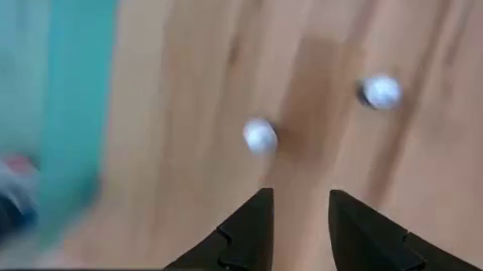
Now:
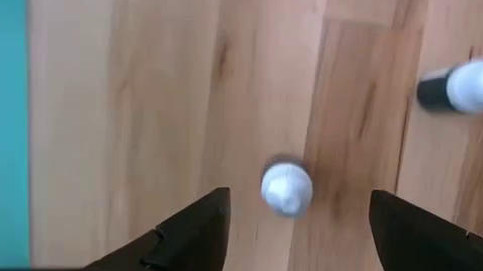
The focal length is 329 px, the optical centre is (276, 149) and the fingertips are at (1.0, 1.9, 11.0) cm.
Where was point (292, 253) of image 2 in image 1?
[260, 180]
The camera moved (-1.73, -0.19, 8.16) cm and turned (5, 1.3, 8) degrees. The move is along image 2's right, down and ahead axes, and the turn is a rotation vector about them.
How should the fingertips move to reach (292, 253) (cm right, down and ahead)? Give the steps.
In image 1: (260, 180)
Lens distortion: small
Corrected for the turn = (260, 180) rotated by (-5, -1.3, -8) degrees = (259, 212)
Shift in y = 212 - 253 = -41 px
Pixels from centre = 212 - 149 = 63 px
Depth = (focal length * move down - pixels from centre * move ahead) / shift = (329 * (-0.19) - 63 * 8.16) / (-41) = (-62.51 - 514.08) / (-41) = -576.59 / (-41) = 14.1 cm
Right of the camera = (x - centre x) * depth / focal length = (292 - 276) * 14.1 / 329 = 0.7 cm
Down from the camera = (y - centre y) * depth / focal length = (253 - 149) * 14.1 / 329 = 4.5 cm
From the fingertips = (right, down, depth) - fingertips = (0.7, 4.5, 14.1) - (1.0, 1.9, 11.0) = (-0.3, 2.6, 3.1) cm
If I closed now, would that point be between the fingertips? no
